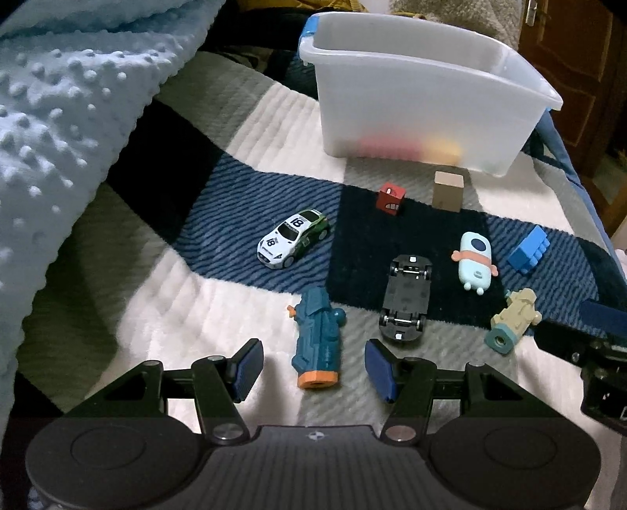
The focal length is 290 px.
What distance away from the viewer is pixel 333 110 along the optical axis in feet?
0.83

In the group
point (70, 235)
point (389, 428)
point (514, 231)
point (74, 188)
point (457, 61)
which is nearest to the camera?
point (389, 428)

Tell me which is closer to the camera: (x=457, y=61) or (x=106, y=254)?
(x=106, y=254)

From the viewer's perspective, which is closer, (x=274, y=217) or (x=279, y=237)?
(x=279, y=237)

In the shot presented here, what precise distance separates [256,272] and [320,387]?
0.315 feet

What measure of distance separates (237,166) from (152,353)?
0.20 m

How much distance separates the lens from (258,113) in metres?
0.29

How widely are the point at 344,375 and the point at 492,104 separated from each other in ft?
0.90

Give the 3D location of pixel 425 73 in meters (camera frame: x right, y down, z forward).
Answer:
(0.097, -0.176, 0.190)

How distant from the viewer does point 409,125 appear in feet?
0.84

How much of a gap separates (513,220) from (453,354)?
0.17 metres

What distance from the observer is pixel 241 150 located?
27.9 centimetres

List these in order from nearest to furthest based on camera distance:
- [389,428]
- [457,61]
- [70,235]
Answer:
1. [389,428]
2. [70,235]
3. [457,61]

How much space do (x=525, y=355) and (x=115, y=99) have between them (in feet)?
1.13

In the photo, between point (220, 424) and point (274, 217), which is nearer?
point (220, 424)

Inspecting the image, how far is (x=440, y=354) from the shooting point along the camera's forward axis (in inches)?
6.86

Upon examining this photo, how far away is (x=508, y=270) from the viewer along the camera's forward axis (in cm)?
21.3

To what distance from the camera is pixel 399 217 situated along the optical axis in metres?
0.25

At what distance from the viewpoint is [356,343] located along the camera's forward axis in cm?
18.2

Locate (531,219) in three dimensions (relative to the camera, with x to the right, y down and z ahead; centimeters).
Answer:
(23.4, -6.3, 24.3)

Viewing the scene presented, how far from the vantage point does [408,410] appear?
6.9 cm

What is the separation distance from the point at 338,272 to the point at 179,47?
0.841ft

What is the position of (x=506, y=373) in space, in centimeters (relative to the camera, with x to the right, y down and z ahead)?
(13.4, 6.6, 16.1)
